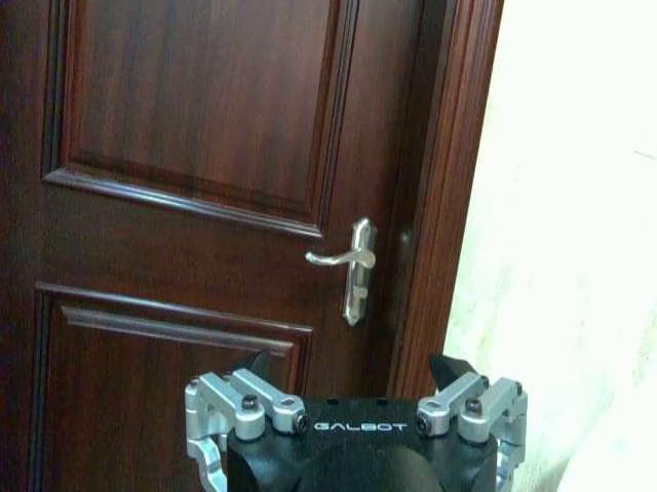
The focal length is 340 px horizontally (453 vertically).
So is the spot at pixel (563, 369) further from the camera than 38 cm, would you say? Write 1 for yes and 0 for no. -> 1
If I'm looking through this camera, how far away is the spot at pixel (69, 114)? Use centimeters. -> 51.2 cm
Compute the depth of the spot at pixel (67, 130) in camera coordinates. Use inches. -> 20.2 in
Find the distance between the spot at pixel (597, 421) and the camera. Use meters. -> 0.616 m
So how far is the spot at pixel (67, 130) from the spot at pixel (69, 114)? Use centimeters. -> 1.9 cm
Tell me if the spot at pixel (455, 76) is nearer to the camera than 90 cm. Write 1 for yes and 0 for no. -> 1
